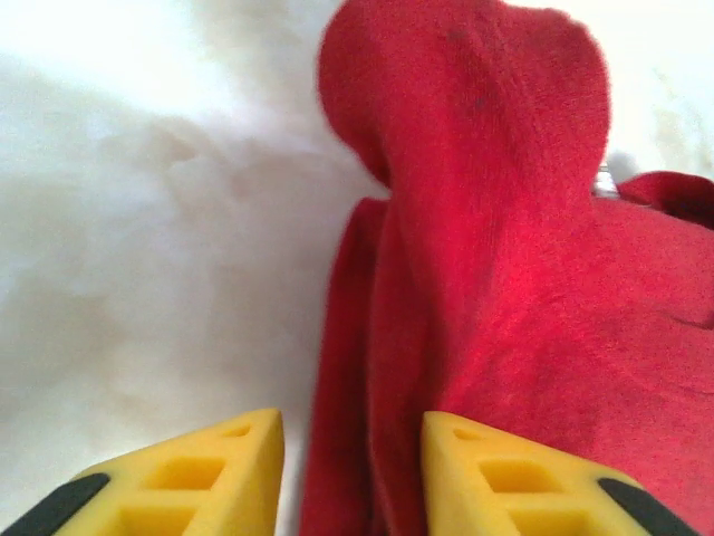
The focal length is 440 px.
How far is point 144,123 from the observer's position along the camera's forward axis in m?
0.118

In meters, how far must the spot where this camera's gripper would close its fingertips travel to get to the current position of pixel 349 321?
0.046

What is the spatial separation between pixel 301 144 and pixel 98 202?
0.205 feet

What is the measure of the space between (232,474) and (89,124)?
9.6 centimetres

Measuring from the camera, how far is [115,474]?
0.065m

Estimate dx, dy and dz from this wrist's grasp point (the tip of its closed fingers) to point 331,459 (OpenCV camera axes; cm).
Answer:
(-0.6, 1.8, 2.9)

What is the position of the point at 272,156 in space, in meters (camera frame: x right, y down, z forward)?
(-0.024, -0.036, 0.137)

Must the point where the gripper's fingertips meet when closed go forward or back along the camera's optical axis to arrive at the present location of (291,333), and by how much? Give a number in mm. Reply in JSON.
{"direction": "forward", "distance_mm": 44}

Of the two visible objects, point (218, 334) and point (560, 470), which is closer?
point (560, 470)

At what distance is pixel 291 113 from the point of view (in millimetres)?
141

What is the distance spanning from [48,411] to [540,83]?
13.1cm

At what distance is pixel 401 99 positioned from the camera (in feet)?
0.283

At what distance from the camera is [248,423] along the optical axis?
0.272ft

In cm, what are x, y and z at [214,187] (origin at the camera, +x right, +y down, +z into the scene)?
(-3.9, -2.5, 12.7)

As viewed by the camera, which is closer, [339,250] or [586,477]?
[586,477]

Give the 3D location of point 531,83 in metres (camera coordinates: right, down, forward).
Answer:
(0.036, -0.037, 0.086)

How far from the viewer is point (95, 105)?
11.2 centimetres

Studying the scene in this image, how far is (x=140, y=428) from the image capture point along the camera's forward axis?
0.373 feet

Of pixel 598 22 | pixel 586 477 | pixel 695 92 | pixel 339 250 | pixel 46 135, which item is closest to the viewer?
pixel 586 477

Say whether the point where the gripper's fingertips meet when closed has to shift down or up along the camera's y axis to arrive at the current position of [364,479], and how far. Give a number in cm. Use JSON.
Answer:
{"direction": "down", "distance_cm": 2.2}

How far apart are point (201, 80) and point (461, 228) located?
9.0cm

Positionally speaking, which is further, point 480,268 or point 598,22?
point 598,22

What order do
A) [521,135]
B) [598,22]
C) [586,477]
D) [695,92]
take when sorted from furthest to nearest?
[695,92] → [598,22] → [521,135] → [586,477]

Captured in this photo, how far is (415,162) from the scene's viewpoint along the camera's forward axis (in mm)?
86

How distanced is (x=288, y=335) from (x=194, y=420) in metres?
0.036

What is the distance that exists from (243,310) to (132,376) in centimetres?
3.4

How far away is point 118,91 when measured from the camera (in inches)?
4.54
